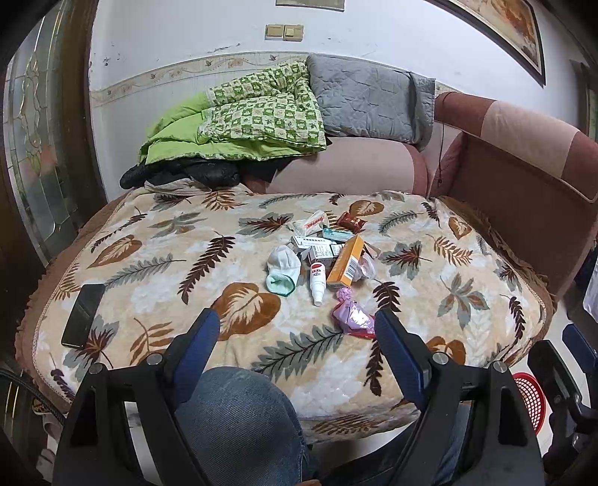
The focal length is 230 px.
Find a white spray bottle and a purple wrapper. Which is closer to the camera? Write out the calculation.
White spray bottle: pixel (317, 279), depth ≈ 42.1 cm
Purple wrapper: pixel (353, 315), depth ≈ 33.7 cm
Comparison: 33.7 < 42.1
Answer: purple wrapper
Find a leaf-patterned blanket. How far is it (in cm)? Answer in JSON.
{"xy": [157, 262], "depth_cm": 45.1}
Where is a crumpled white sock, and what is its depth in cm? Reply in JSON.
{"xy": [282, 267], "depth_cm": 43.6}
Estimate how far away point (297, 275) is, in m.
0.427
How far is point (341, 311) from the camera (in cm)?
34.7
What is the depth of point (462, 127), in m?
0.730
